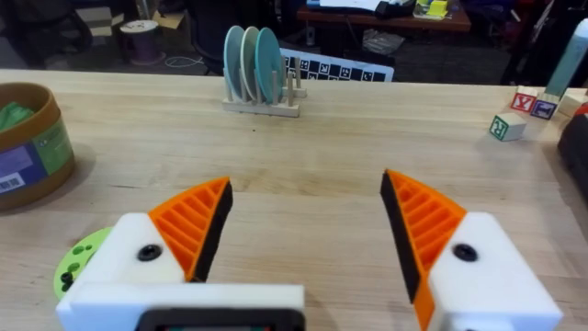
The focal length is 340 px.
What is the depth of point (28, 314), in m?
0.29
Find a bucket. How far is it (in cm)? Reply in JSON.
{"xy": [33, 142], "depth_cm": 35.9}
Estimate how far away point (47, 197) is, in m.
0.40
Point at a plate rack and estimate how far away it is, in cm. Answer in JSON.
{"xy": [262, 108], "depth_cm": 54.3}
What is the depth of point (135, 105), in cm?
56.9
